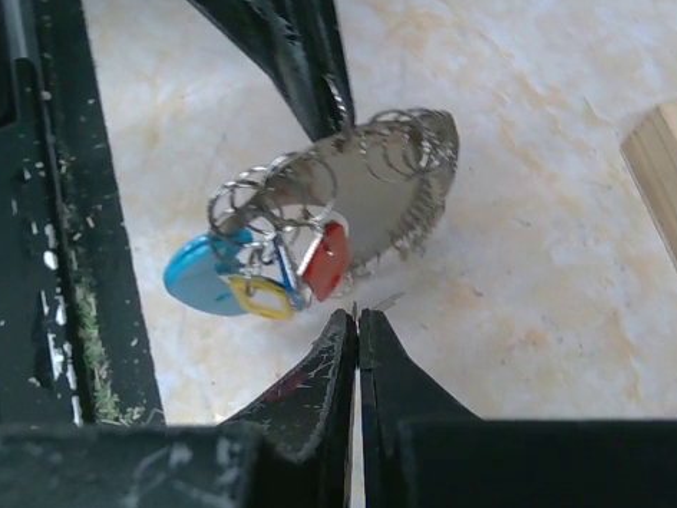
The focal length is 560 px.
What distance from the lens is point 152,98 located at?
371 millimetres

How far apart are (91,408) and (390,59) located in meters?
0.281

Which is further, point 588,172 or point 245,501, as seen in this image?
point 588,172

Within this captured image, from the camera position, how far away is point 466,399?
30.5 centimetres

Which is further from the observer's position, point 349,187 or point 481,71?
point 481,71

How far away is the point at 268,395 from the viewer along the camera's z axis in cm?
9.1

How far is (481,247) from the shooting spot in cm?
33.1

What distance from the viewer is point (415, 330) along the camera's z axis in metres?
0.318

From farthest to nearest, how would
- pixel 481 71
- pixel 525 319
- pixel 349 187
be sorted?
pixel 481 71, pixel 525 319, pixel 349 187

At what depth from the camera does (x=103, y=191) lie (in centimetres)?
35.7

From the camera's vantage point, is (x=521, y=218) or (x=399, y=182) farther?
(x=521, y=218)

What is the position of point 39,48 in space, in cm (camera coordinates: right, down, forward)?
(-20.5, -14.2, 39.6)

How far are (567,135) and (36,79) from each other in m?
0.354

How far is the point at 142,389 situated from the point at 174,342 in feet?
0.104

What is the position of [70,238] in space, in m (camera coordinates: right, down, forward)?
(-0.161, -0.009, 0.350)

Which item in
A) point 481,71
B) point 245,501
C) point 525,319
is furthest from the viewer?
point 481,71

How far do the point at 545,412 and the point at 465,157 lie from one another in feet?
0.523

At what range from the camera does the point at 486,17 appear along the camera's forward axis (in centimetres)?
38.2

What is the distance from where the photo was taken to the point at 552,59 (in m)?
0.370

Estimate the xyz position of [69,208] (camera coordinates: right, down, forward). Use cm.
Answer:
(-16.6, -2.8, 35.7)

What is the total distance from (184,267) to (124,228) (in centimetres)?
17.5

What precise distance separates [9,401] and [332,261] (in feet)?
0.737

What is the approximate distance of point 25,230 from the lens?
34.4 cm
